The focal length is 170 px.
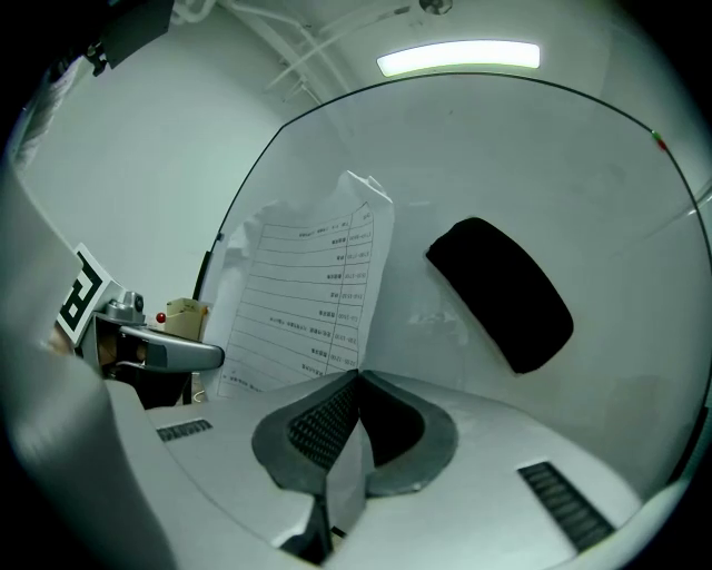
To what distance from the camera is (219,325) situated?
0.512ft

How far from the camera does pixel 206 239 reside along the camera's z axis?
18.80 inches

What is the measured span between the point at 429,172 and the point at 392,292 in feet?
0.46

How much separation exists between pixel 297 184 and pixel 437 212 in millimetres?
262

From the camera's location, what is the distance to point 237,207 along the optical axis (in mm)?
440

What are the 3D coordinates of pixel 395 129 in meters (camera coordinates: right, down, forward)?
(0.059, -0.242, 0.204)

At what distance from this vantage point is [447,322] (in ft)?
0.39

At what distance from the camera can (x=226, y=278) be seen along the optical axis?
0.17 m

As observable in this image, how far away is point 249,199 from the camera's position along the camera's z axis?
39.8 cm

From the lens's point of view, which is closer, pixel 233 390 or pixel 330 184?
pixel 233 390

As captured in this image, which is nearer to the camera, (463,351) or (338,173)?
(463,351)

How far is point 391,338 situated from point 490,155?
224 millimetres

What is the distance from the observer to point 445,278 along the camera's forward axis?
0.13m

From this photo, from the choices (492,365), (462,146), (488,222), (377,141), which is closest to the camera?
(492,365)

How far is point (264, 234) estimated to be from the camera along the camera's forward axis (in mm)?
178

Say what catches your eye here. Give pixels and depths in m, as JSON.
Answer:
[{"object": "black eraser", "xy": [502, 293], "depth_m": 0.101}]

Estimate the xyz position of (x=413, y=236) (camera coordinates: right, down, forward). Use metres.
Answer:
(0.052, -0.045, 0.149)

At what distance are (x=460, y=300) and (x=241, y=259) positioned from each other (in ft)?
0.75
